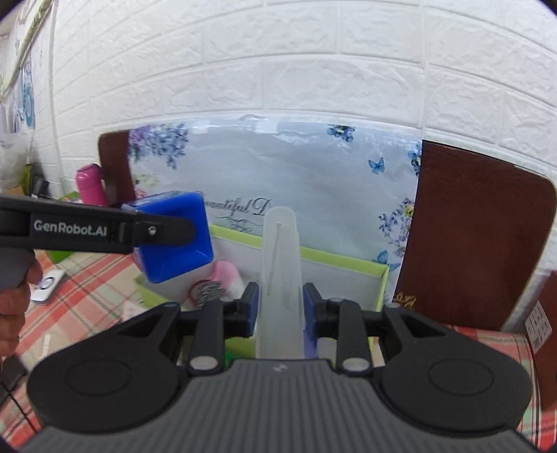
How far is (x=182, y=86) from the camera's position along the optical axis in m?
0.347

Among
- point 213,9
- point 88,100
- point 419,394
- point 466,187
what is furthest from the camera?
point 88,100

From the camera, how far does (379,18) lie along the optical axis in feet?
0.678

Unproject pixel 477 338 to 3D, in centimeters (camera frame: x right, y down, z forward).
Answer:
(28.2, 16.1, 26.1)

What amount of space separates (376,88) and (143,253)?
280mm

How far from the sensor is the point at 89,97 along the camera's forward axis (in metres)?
0.454

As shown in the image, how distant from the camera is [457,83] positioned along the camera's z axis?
20.5cm

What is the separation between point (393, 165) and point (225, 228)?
0.259m

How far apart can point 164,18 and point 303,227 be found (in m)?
0.419

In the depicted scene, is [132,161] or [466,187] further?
[132,161]

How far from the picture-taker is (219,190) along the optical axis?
0.370 metres

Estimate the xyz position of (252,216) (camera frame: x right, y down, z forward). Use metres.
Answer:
(-0.037, -0.012, 0.366)

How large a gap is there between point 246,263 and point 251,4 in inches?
14.96

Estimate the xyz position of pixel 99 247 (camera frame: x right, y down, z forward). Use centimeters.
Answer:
(-7.5, 0.9, 8.9)

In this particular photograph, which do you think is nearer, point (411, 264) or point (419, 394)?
point (419, 394)

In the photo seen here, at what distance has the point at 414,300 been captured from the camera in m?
0.317

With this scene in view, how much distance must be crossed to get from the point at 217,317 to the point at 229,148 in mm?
293

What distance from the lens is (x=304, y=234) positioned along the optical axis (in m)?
0.344

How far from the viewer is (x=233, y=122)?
0.325m

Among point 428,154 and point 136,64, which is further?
point 136,64

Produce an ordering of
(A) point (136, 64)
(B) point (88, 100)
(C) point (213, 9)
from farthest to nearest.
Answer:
(B) point (88, 100) → (A) point (136, 64) → (C) point (213, 9)

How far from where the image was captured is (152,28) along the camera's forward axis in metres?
0.315

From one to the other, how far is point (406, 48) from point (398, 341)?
0.966ft
